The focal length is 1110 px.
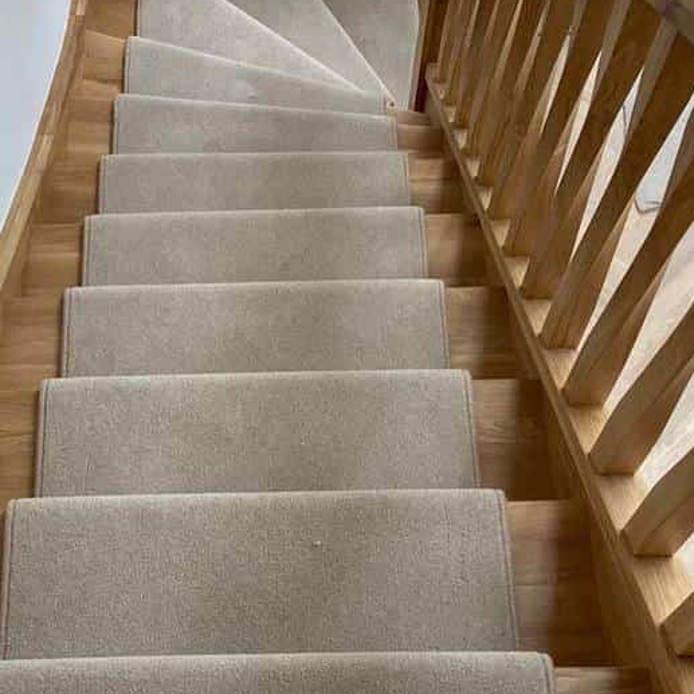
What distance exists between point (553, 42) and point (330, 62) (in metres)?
2.12

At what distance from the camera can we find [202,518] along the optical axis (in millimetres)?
1502

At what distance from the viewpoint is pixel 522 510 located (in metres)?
1.52

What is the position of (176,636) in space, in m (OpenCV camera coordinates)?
(-0.22, 0.37, 1.44)

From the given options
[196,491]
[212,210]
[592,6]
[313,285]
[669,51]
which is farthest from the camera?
[212,210]

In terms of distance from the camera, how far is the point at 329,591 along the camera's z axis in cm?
147

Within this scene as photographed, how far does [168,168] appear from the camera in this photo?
8.14ft

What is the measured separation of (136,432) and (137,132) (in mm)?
1261

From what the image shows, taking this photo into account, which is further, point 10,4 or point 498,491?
point 10,4

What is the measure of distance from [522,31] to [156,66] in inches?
61.9

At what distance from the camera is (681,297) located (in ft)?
11.4

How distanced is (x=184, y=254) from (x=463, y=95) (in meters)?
0.68

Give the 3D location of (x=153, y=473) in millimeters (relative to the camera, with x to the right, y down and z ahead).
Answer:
(-290, 188, 1663)

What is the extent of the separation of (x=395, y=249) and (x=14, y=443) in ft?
2.79

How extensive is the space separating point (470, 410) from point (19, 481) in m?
0.70

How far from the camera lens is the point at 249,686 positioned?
1.30m

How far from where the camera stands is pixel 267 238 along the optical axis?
2.21m

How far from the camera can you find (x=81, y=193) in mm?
2481

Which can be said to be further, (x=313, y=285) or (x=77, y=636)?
(x=313, y=285)

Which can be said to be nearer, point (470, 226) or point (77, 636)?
point (77, 636)

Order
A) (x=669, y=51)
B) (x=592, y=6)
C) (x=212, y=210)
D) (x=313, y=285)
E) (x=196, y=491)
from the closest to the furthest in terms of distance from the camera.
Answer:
(x=669, y=51) → (x=592, y=6) → (x=196, y=491) → (x=313, y=285) → (x=212, y=210)

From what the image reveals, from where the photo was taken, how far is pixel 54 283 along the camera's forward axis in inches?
85.9

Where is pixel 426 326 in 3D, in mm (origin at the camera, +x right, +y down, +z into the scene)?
(134, -36, 1945)
